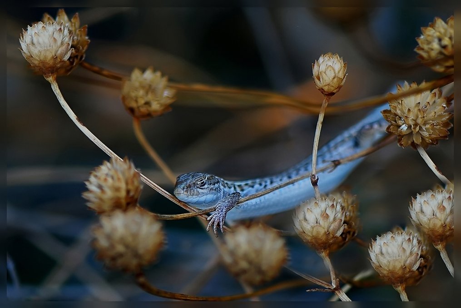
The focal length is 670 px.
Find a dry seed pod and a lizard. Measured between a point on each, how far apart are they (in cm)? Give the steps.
Dry seed pod: at (254, 253), depth ≈ 12.5 cm
Lizard: at (287, 194), depth ≈ 17.4 cm
Difference across the image ≈ 1.3 cm
Depth difference = 17.4 − 12.5 = 4.9 cm
Straight-line distance = √(difference across the image² + depth difference²) = √(1.3² + 4.9²) = 5.1 cm
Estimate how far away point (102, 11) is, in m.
0.214
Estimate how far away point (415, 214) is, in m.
0.135
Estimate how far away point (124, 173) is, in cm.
12.7
